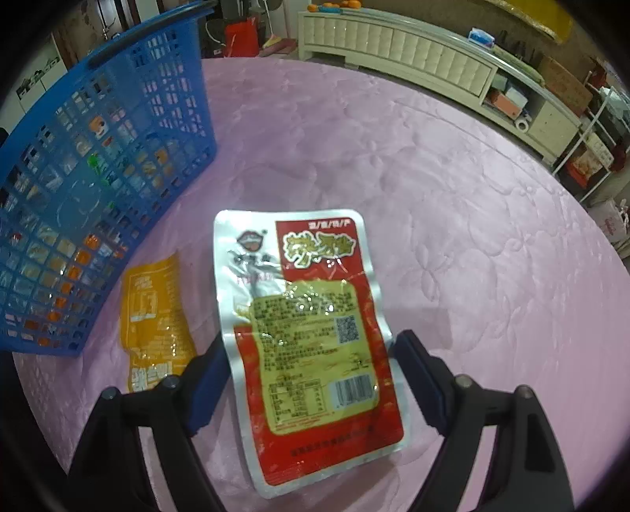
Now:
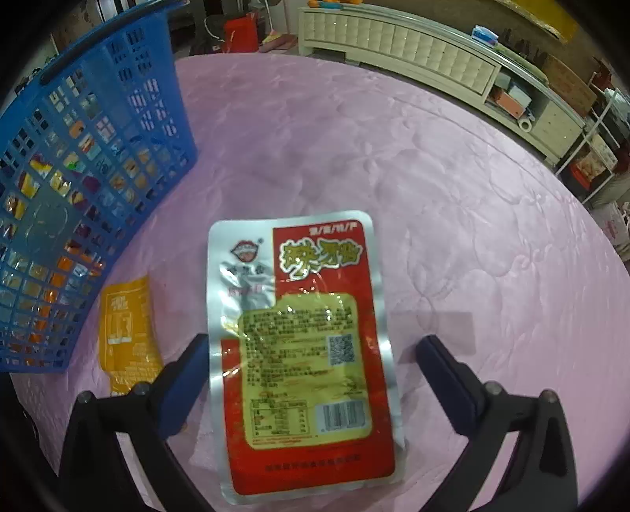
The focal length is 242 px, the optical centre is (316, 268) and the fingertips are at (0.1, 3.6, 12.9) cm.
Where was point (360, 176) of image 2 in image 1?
[367, 169]
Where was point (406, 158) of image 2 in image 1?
[407, 154]
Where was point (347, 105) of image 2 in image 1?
[352, 108]
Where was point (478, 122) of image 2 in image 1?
[472, 122]
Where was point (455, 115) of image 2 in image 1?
[451, 116]
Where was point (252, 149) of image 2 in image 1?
[269, 145]
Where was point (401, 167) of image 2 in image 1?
[402, 162]
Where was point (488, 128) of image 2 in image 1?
[481, 127]
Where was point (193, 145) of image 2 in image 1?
[214, 140]
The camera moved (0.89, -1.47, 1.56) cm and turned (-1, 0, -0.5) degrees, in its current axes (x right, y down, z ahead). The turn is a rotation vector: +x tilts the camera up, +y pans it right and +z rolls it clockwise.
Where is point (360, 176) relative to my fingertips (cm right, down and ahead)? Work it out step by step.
Match in image 1: (367, 169)
Lens distortion: too large to triangulate
Depth ≈ 13.6 cm
Right of the camera ≈ 2.6 cm
Down from the camera ≈ -5.6 cm
From the fingertips = (right, down, depth) - fingertips = (2.6, -5.6, 13.6) - (0.1, 3.6, 12.9) = (2.5, -9.2, 0.7) cm
Between the fingers? no
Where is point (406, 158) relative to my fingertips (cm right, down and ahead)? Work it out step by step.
Match in image 1: (407, 154)
Lens distortion: too large to triangulate
Depth ≈ 14.2 cm
Right of the camera ≈ 6.1 cm
Down from the camera ≈ -7.4 cm
From the fingertips = (right, down, depth) - fingertips = (6.1, -7.4, 14.2) - (0.1, 3.6, 12.9) = (6.0, -11.0, 1.3) cm
Between the fingers? no
